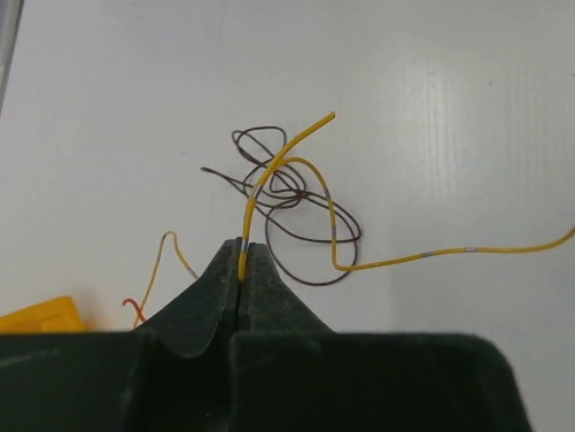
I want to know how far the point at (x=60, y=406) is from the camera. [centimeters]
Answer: Approximately 3.0 cm.
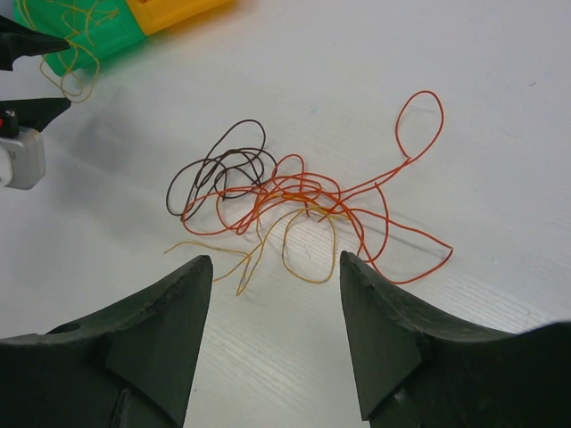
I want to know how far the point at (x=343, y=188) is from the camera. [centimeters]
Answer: Approximately 31.8 cm.
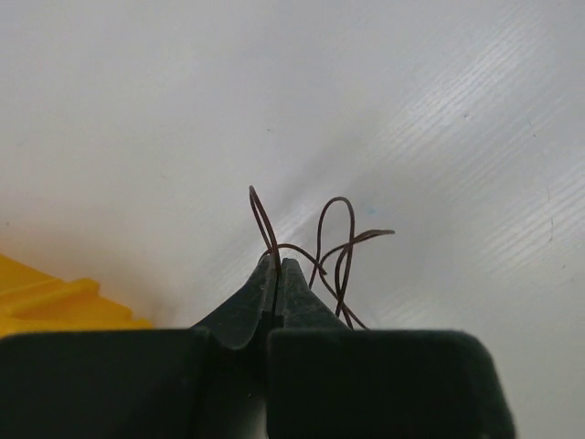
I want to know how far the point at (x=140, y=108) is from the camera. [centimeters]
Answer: Approximately 22.5 cm.
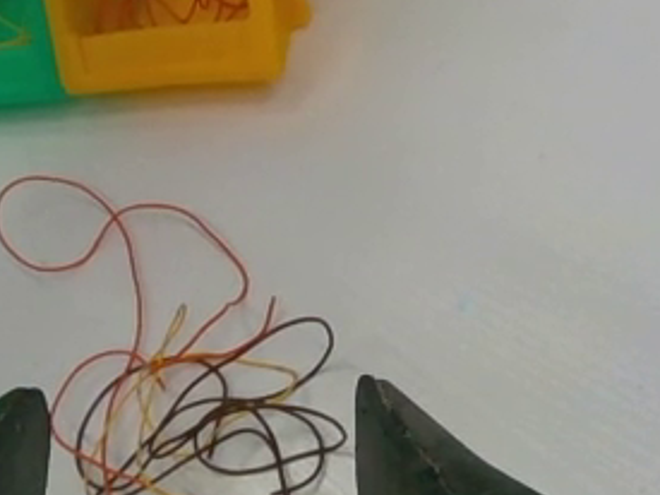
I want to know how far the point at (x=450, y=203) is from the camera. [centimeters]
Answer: Approximately 41.7 cm.
